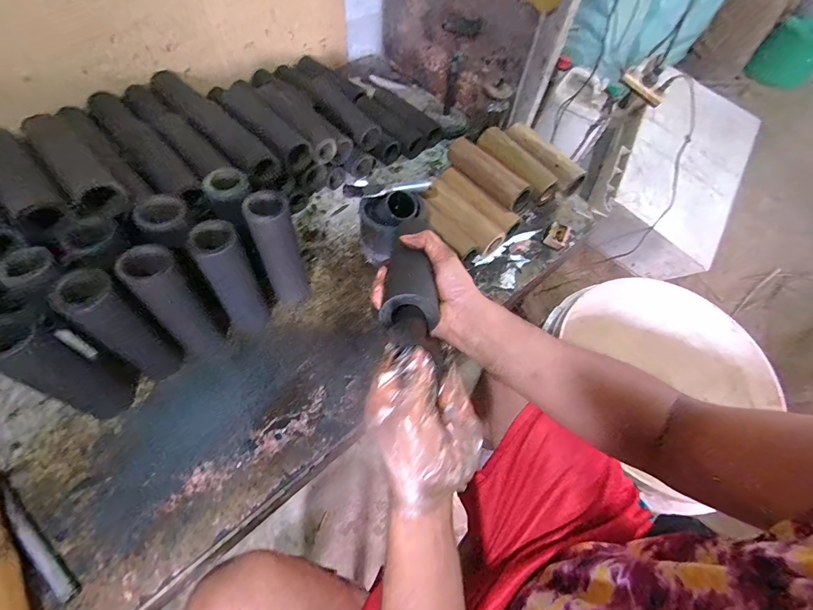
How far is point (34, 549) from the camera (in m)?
0.380
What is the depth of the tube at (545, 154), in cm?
70.8
